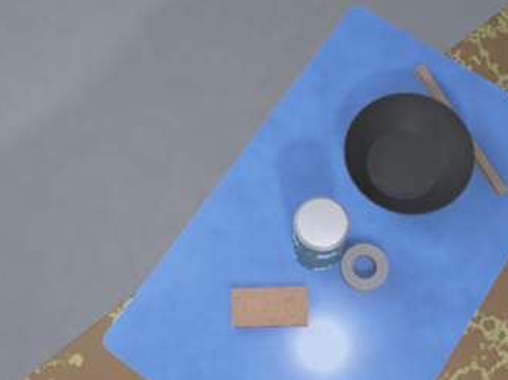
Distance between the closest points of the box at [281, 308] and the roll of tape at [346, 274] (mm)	48
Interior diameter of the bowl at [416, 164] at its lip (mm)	168
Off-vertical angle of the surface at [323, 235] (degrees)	90
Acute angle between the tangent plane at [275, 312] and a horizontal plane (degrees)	0
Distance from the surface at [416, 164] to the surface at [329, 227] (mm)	211
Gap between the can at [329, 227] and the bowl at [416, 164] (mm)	46
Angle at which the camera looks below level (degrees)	72
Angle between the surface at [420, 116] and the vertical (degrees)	38
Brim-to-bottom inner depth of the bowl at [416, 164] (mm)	46
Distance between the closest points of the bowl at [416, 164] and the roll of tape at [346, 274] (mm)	51
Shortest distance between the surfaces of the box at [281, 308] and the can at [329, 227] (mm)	24
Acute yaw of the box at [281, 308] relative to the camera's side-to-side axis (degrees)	1
